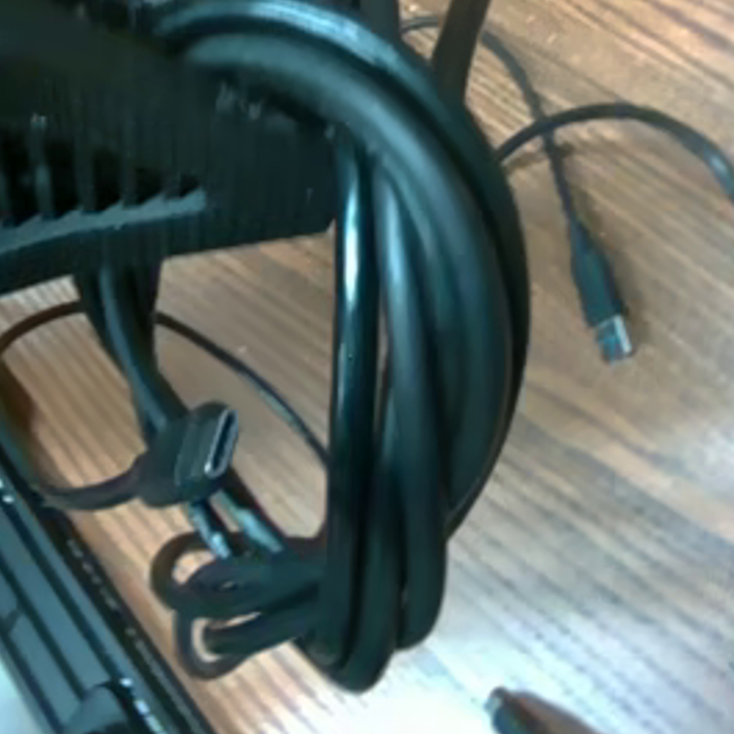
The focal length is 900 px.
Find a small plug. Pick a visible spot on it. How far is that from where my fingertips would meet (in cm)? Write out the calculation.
Where the fingertips would meet: pixel (339, 591), depth ≈ 9.5 cm
Small plug: pixel (591, 270), depth ≈ 31.3 cm
Forward = object depth - fingertip depth = 31.3 - 9.5 = 21.8 cm
Right of the fingertips ≈ 8.7 cm
Down from the fingertips ≈ -3.2 cm
Total distance = sqrt(forward^2 + right^2 + down^2) = sqrt(21.8^2 + 8.7^2 + (-3.2)^2) = 23.7 cm
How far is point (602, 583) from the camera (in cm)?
29.5
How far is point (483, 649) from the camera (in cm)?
31.1
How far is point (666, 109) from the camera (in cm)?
31.3
